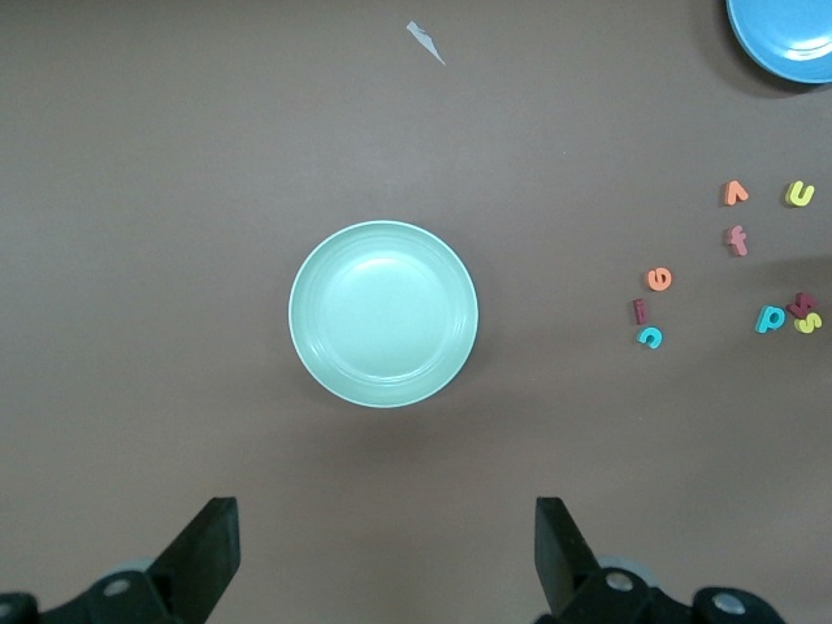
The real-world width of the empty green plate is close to 19.8 cm.
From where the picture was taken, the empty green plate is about 54.9 cm away.
